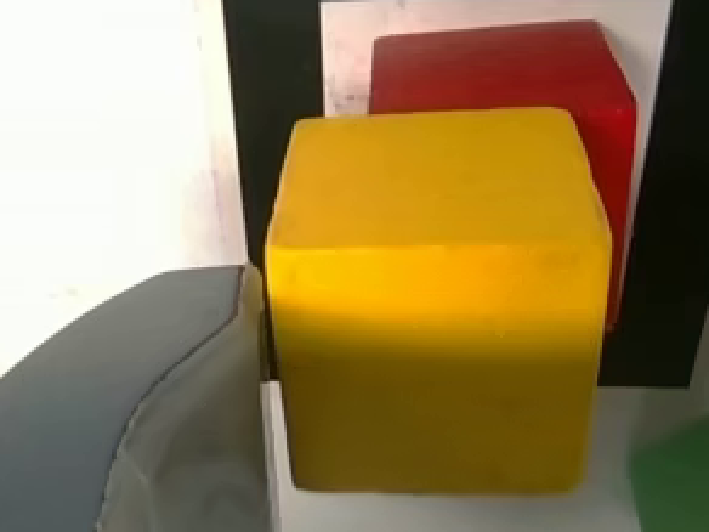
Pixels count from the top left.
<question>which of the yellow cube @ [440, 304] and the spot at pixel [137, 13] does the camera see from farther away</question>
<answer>spot at pixel [137, 13]</answer>
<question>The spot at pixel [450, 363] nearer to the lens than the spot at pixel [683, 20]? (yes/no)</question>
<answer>yes</answer>
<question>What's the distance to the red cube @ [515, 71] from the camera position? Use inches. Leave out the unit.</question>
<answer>6.3</answer>
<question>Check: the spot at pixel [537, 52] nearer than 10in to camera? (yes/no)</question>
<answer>yes</answer>
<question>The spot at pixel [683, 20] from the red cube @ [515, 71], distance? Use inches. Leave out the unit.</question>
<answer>1.5</answer>
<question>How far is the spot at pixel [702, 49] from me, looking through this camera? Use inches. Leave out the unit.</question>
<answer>7.1</answer>
